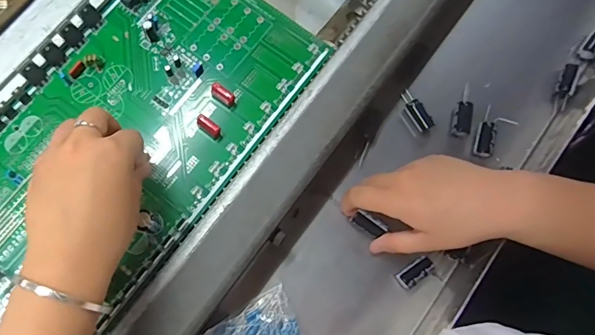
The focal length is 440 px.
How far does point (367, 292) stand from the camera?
419 mm

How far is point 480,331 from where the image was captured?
0.321m

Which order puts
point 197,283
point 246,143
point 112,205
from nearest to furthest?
point 112,205 < point 197,283 < point 246,143

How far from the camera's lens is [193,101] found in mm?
368

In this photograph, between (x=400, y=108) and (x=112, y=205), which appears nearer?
(x=112, y=205)

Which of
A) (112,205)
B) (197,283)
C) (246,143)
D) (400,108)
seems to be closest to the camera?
(112,205)

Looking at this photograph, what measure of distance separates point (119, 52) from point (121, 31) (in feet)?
0.065

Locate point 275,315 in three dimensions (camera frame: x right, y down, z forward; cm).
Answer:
(-2.1, 12.8, 37.8)

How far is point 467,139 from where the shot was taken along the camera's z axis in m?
0.442

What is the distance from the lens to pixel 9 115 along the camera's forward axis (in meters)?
0.338

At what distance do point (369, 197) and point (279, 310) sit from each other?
12.4 cm

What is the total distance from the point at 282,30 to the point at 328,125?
100 millimetres

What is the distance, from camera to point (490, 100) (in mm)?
453

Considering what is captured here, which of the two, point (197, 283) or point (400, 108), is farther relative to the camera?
point (400, 108)

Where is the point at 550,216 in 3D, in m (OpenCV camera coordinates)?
(0.189, 0.037, 0.362)

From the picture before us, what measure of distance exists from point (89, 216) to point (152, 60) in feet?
0.582

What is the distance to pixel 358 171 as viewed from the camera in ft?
1.366

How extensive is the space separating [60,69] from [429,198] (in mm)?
328

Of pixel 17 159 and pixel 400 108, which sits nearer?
pixel 17 159

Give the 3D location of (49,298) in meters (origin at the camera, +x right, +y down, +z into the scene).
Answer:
(-0.132, 0.070, 0.217)

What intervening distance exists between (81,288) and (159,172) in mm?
138

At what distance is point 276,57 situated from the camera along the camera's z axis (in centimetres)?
38.8

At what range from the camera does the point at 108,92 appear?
35.8 centimetres
